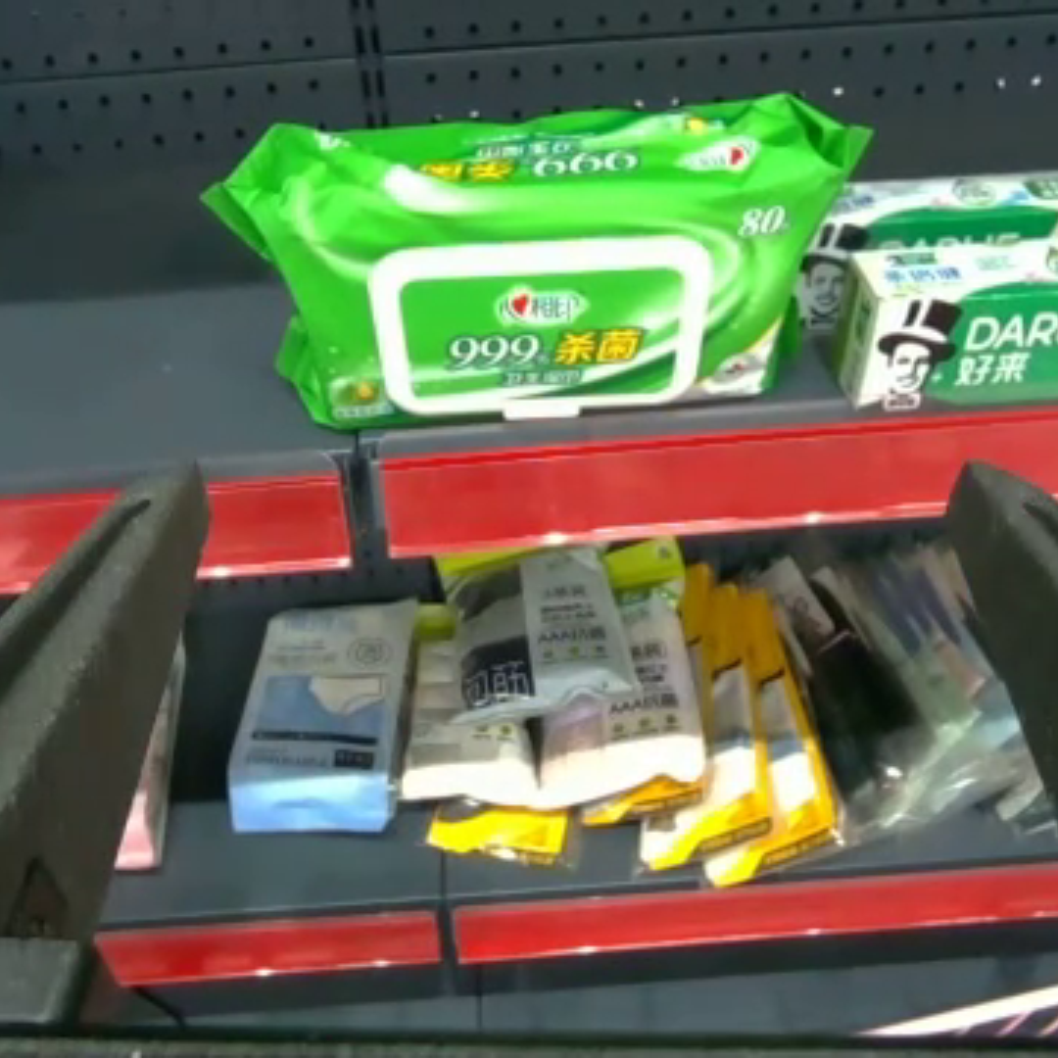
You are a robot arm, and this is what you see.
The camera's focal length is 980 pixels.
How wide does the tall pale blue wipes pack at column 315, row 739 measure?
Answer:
11.8 cm
